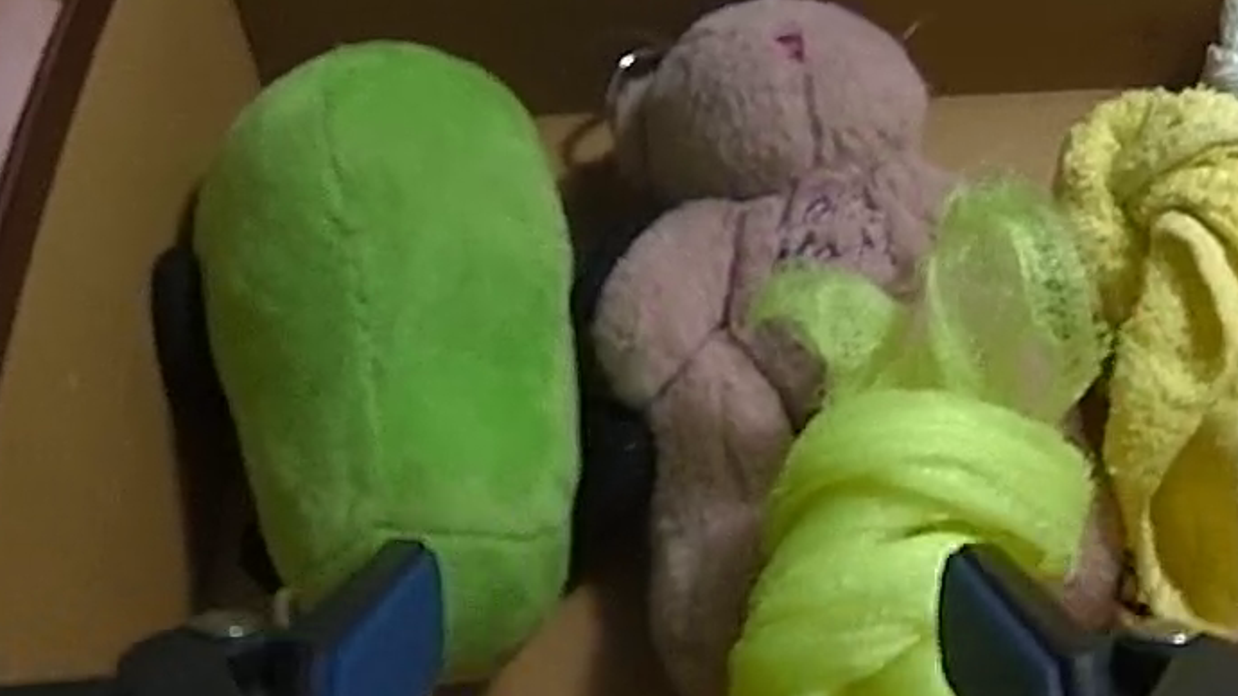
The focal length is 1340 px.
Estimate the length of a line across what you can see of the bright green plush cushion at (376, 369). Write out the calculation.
Actual size ≈ 6.8 cm
Edges: (224, 393), (573, 338)
Apparent size = sqrt((573 - 224)^2 + (393 - 338)^2) = 353 px
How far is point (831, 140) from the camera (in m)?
0.272
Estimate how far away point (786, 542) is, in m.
0.204
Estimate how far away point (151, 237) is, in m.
0.252
